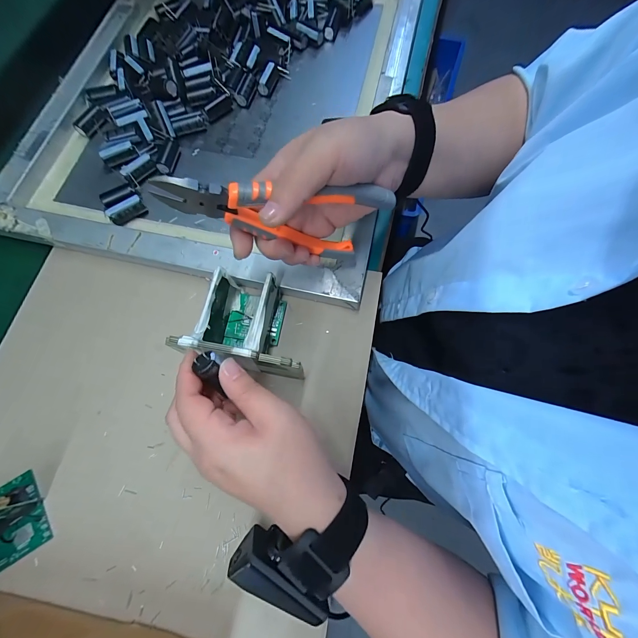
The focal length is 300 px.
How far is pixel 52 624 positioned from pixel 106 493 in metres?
0.08

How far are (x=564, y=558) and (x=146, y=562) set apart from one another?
0.919 feet

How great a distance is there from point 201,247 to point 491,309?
0.26 m

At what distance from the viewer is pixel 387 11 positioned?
441 mm

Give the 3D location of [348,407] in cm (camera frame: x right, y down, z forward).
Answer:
(2.6, 7.7, 26.5)

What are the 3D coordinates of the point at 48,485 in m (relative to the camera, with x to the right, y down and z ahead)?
(-0.230, 0.142, 0.257)

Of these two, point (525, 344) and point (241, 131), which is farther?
point (241, 131)

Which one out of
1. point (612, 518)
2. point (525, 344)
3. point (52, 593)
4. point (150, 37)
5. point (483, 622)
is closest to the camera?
point (612, 518)

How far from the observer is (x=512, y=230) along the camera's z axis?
0.19m

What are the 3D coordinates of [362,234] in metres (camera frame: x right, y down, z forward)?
(0.043, -0.083, 0.298)

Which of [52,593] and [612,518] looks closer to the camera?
[612,518]

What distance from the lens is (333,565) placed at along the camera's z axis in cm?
17.5

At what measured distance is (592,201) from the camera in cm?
15.6

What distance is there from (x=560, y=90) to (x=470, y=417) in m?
0.24

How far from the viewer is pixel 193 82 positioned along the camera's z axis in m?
0.38

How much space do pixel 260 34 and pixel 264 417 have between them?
489 millimetres

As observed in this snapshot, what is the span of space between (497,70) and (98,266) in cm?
229.9

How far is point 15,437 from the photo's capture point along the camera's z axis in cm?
27.1

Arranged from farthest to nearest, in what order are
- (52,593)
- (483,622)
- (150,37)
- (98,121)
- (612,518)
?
1. (150,37)
2. (98,121)
3. (52,593)
4. (483,622)
5. (612,518)

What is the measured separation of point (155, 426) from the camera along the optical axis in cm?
26.9

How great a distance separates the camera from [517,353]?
6.80 inches

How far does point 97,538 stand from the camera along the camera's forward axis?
0.25 m

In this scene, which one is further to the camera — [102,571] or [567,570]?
[102,571]
